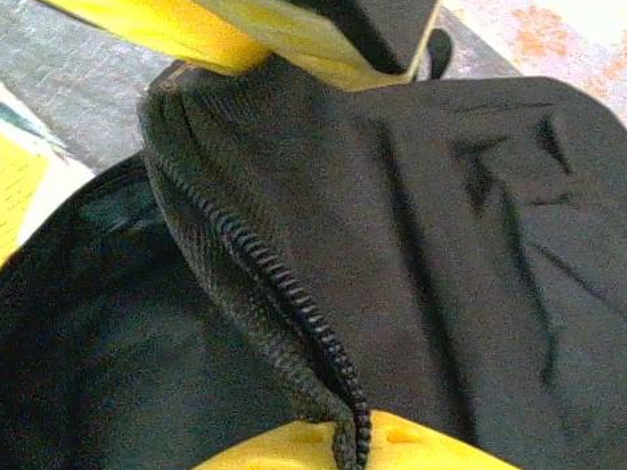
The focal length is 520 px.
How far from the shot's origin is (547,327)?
23.5 centimetres

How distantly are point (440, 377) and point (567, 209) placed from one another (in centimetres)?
12.0

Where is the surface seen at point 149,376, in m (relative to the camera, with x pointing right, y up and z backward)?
(-0.080, -0.070, -0.262)

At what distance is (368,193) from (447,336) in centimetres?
7.5

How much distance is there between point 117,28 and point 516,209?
21.9cm

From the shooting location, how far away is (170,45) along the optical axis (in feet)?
0.344

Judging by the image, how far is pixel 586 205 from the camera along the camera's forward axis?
283 millimetres

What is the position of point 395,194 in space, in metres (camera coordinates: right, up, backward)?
(0.040, 0.020, -0.250)

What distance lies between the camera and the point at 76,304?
27.0 cm

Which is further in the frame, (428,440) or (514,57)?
(514,57)

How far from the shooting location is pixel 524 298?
245mm

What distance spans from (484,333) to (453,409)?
3.7 cm

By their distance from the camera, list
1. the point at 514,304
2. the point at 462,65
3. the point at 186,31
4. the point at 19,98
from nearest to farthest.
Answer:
the point at 186,31, the point at 514,304, the point at 19,98, the point at 462,65

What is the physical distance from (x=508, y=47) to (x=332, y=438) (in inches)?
19.32

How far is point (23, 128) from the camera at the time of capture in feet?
1.069

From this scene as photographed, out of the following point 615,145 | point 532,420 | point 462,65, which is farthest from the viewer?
point 462,65

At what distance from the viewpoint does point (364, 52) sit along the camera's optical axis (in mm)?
67

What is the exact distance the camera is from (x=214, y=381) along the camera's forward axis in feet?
0.849

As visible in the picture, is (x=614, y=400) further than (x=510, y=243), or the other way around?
(x=510, y=243)

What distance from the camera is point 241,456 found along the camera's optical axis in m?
0.074

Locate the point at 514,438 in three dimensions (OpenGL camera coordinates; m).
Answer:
(0.086, -0.087, -0.213)

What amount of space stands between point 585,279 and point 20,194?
0.311m

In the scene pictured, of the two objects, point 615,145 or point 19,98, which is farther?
point 19,98
